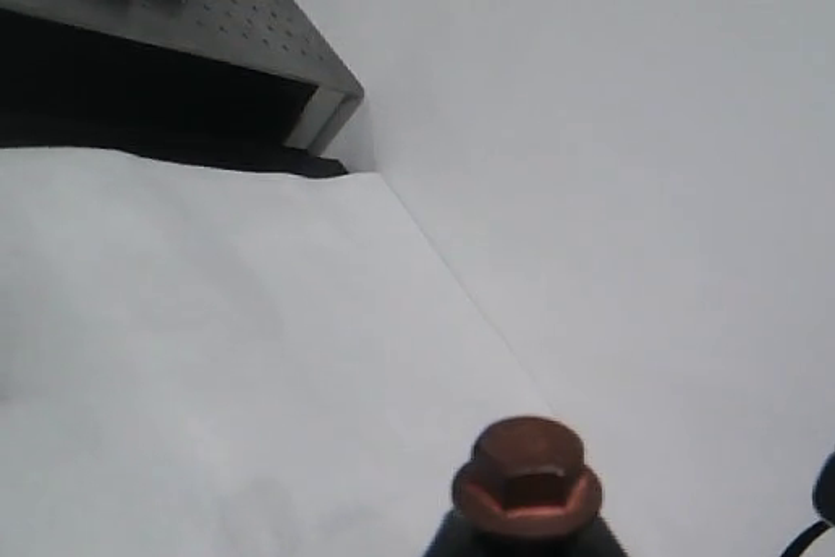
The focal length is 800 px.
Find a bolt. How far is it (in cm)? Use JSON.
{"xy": [526, 484], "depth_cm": 10.5}
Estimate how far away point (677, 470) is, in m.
0.67
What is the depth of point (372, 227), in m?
0.69
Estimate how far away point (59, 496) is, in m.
0.34
